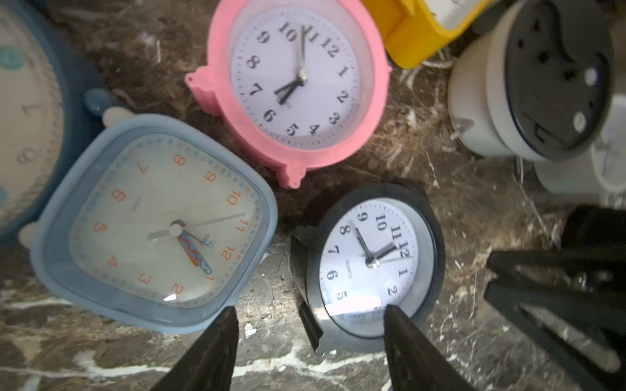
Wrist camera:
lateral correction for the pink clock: left
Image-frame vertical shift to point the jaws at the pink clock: up
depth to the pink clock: 5.3 inches
